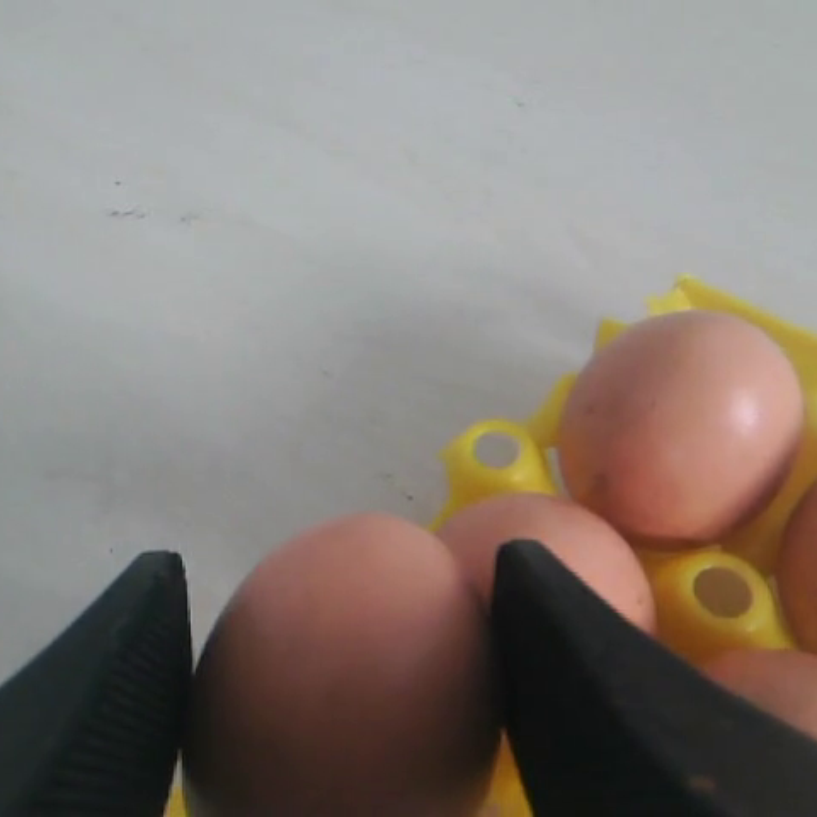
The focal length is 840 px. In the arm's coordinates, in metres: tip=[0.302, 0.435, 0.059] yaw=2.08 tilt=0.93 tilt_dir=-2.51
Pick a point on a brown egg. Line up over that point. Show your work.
Brown egg: at (341, 683)
Where the gripper would land: (338, 609)
Offset right in the picture ~ 0.002 m
Offset up in the picture ~ -0.014 m
Picture right, in the arm's axes = (cos(yaw), sin(yaw)) = (cos(2.08), sin(2.08)) = (-0.487, 0.873)
Picture up, in the arm's axes = (-sin(yaw), cos(yaw)) = (-0.873, -0.487)
Move = offset right * picture right + offset up * picture up = 0.002 * (-0.487, 0.873) + (-0.014) * (-0.873, -0.487) = (0.011, 0.009) m
New position = tip + move = (0.302, 0.435) + (0.011, 0.009) = (0.313, 0.444) m
Distance to move = sqrt(0.011**2 + 0.009**2) = 0.014 m
Lined up already (within 0.02 m)? 0.014 < 0.02, so yes
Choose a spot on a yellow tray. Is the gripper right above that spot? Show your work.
Yellow tray: at (494, 458)
Where the gripper would land: (338, 609)
Offset right in the picture ~ 0.027 m
Offset up in the picture ~ 0.043 m
Picture right, in the arm's axes = (cos(yaw), sin(yaw)) = (cos(2.08), sin(2.08)) = (-0.487, 0.873)
Picture up, in the arm's axes = (-sin(yaw), cos(yaw)) = (-0.873, -0.487)
Move = offset right * picture right + offset up * picture up = 0.027 * (-0.487, 0.873) + 0.043 * (-0.873, -0.487) = (-0.051, 0.003) m
New position = tip + move = (0.302, 0.435) + (-0.051, 0.003) = (0.251, 0.438) m
Distance to move = sqrt((-0.051)**2 + 0.003**2) = 0.051 m
Lined up (within 0.02 m)? 0.051 >= 0.02, so no
